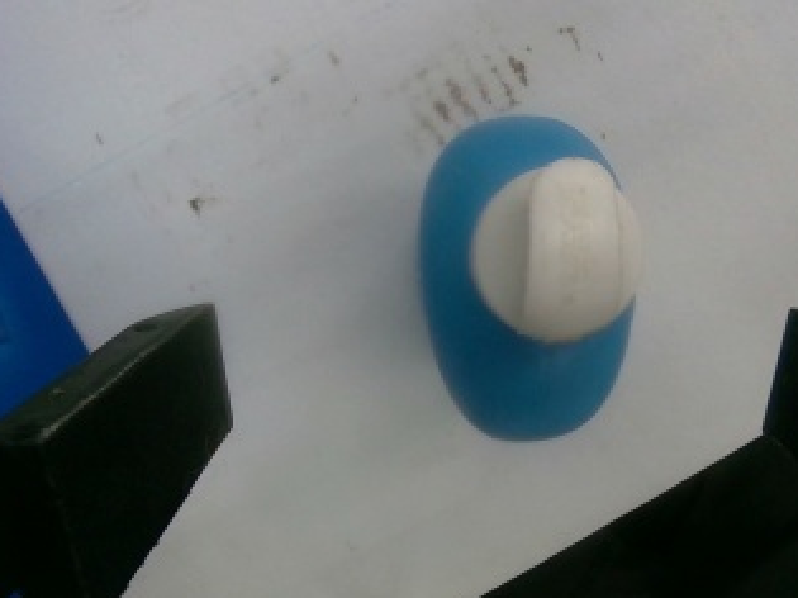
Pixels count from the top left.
- gripper opening for the white cap (cm): 3.1
- depth to the white cap (cm): 9.4
